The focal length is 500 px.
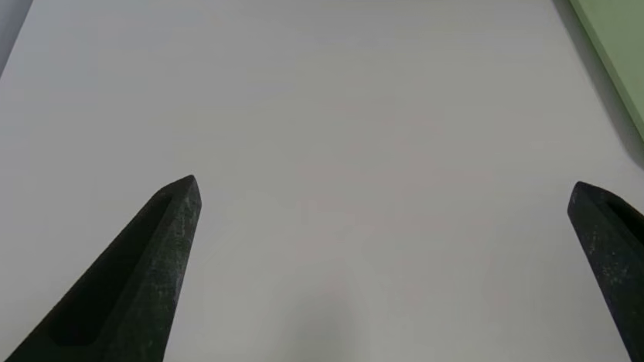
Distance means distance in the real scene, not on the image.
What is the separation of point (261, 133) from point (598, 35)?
23.8cm

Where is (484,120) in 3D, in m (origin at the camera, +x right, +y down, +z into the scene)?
(0.105, -0.039, 0.318)

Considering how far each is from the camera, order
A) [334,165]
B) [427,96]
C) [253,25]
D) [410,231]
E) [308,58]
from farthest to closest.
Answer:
[253,25]
[308,58]
[427,96]
[334,165]
[410,231]

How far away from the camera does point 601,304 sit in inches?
9.44

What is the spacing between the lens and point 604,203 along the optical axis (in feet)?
0.345

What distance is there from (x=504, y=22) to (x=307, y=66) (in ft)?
0.498

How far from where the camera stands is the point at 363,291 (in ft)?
0.840

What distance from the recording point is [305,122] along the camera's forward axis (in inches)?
12.94

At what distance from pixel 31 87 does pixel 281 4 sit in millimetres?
195

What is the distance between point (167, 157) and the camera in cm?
32.1

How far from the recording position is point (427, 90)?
1.106 feet

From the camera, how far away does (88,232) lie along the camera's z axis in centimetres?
29.2

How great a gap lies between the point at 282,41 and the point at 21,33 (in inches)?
8.27

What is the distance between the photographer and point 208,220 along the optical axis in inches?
11.40

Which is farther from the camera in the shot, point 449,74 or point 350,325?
point 449,74

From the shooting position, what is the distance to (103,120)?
345 millimetres

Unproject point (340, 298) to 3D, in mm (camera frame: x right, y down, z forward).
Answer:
(10, 61, 255)

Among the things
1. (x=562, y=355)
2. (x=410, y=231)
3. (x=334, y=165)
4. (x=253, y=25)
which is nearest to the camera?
(x=562, y=355)

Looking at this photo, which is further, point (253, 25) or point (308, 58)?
point (253, 25)

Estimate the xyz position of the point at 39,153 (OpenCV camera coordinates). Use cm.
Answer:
(-18.2, -1.7, 33.1)

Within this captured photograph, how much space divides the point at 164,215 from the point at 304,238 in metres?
0.176

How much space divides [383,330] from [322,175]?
4.01 inches

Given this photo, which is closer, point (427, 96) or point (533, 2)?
point (427, 96)
